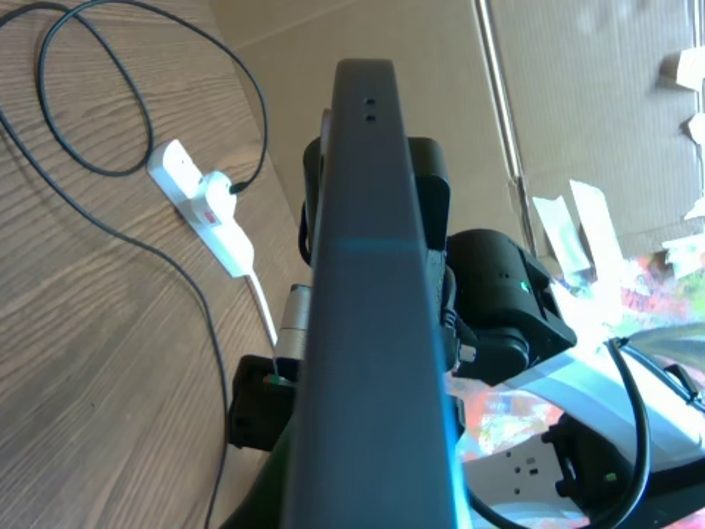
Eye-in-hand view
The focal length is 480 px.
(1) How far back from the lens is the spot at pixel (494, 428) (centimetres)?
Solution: ~113.8 cm
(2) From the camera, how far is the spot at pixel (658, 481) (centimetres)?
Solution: ~37.5 cm
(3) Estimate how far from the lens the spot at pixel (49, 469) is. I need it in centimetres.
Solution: ~33.1 cm
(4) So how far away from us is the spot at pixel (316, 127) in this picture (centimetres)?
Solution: ~88.9 cm
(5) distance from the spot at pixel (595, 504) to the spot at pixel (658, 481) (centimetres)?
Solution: ~5.0 cm
